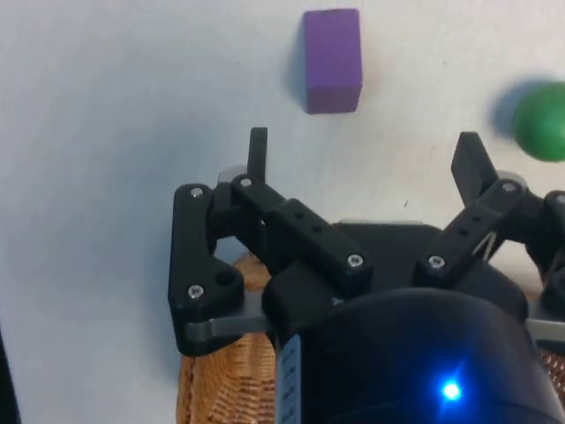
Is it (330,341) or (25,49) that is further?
(25,49)

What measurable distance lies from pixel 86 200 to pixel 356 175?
180 mm

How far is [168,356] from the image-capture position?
1.509 ft

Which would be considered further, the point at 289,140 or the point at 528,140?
the point at 289,140

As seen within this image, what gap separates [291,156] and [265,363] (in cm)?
19.3

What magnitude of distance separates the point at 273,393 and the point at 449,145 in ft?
0.83

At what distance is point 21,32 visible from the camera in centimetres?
29.6

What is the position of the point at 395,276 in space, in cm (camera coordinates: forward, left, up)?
(13.8, -2.9, -1.4)

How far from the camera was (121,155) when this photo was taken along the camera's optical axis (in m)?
0.34

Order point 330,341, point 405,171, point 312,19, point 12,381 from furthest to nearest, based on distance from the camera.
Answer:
point 12,381
point 405,171
point 312,19
point 330,341

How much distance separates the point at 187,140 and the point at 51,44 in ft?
0.29

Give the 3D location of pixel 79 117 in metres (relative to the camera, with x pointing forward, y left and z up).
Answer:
(0.324, 0.123, 0.062)

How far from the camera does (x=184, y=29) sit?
0.953ft

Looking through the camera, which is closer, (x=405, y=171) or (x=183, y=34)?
(x=183, y=34)

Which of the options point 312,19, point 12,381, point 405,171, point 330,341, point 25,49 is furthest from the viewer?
point 12,381

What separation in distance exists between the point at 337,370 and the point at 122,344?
382 mm

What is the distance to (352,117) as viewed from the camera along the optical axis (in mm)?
317

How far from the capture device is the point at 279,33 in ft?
0.95

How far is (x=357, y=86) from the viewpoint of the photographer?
267 millimetres

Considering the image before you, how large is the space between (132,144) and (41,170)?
0.215 feet

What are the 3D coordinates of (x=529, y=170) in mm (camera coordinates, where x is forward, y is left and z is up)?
(334, -151, 32)

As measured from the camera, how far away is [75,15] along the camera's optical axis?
28.9 centimetres

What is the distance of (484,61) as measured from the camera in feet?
0.96
